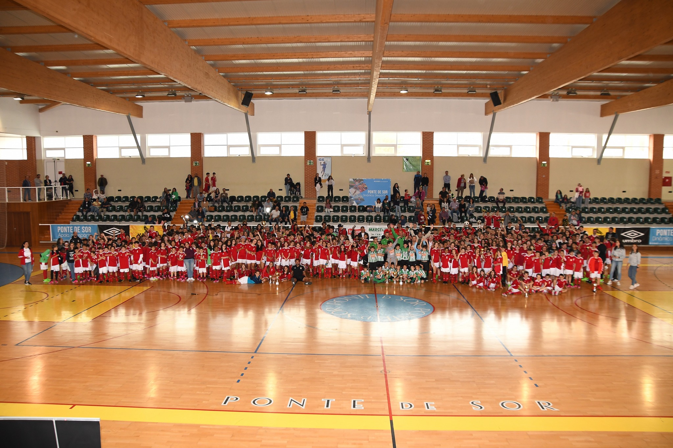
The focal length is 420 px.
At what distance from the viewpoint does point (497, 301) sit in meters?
14.7

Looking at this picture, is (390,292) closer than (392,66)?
Yes

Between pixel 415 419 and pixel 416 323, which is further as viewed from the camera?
pixel 416 323

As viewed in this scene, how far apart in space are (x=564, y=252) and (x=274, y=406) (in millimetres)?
13493

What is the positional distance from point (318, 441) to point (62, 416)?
4.61 meters

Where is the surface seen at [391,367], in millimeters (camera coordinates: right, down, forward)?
(1228, 3231, 9383)

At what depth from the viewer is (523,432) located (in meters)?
6.97

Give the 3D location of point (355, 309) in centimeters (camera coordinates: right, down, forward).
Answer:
(63, 281, 1364)

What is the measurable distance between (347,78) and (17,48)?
14.8 meters

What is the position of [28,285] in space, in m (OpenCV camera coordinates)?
(-12.42, 2.46, 16.83)

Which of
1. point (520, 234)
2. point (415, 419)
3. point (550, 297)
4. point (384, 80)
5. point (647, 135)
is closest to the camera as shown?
point (415, 419)

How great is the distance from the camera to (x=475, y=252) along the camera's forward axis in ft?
55.3

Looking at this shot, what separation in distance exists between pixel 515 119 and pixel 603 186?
25.7 feet

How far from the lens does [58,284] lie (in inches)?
667

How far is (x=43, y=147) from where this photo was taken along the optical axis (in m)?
30.8

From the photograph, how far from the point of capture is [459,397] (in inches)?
318

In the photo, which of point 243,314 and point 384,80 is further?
point 384,80

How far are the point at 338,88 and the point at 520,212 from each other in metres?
14.0

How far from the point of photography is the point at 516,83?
22.2 metres

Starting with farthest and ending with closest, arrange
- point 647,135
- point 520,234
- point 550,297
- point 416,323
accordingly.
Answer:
point 647,135 > point 520,234 > point 550,297 > point 416,323

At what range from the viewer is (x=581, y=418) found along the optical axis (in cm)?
738

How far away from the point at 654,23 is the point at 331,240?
13.0 metres

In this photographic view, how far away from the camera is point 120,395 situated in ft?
26.7
